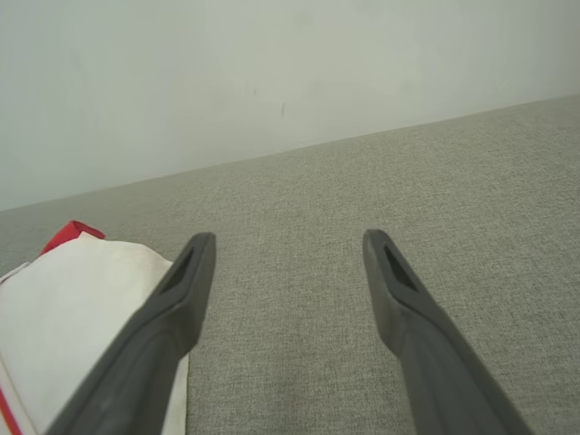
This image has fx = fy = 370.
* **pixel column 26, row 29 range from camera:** 47 cm
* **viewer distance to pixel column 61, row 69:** 50 cm
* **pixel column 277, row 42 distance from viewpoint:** 45 cm
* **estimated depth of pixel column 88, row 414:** 6 cm
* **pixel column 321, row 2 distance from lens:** 42 cm
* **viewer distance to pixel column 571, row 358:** 15 cm
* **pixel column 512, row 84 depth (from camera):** 45 cm
